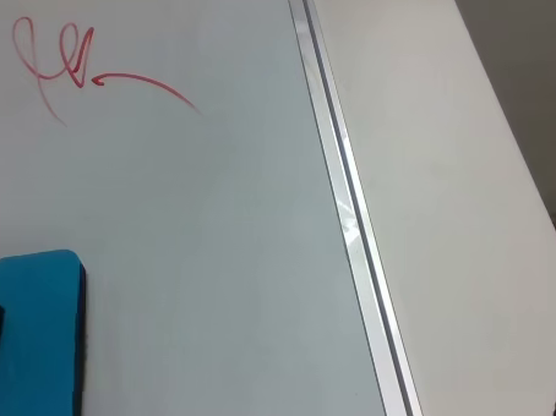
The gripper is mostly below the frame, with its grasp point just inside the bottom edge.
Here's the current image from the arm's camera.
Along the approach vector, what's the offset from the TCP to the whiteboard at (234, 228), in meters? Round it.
About 0.32 meters
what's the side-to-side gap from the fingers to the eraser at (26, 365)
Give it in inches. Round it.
Left by 4 inches
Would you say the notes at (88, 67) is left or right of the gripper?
Left
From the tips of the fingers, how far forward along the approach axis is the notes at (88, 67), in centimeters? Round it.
About 43 centimeters
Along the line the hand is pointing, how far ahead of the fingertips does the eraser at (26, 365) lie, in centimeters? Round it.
About 23 centimeters
